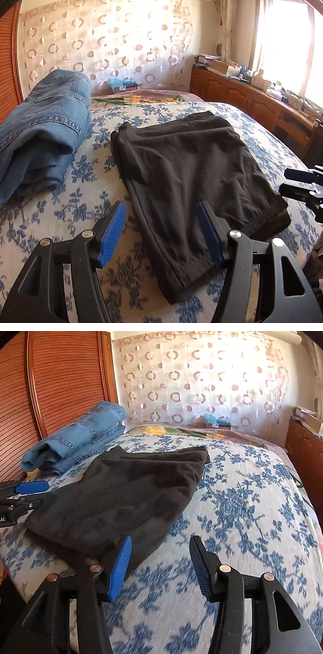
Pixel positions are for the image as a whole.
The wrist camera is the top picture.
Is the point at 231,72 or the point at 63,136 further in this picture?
the point at 231,72

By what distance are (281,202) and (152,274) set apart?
0.170 metres

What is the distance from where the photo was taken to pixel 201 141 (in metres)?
0.246

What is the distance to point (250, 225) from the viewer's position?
13.8 centimetres

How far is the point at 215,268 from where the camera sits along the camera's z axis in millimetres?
109

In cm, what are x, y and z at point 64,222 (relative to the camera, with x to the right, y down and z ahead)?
(-11.2, 6.8, 14.1)

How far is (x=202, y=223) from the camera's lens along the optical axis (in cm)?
9.5

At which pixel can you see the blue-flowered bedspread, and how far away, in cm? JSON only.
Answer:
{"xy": [41, 223], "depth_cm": 13.1}

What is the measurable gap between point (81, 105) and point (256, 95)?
1.565m

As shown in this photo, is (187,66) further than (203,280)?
Yes

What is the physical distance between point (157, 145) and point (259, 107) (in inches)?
57.40

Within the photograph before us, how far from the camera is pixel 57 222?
13.8cm

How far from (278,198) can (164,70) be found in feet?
7.113

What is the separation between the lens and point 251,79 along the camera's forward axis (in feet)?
4.749

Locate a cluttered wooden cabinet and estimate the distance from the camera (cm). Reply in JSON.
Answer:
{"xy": [252, 99], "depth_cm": 126.0}

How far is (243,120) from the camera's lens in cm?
39.6

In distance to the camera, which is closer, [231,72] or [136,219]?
[136,219]

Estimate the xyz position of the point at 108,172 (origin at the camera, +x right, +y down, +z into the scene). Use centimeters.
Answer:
(-7.3, 1.5, 20.6)

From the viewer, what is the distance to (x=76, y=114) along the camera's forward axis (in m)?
0.171
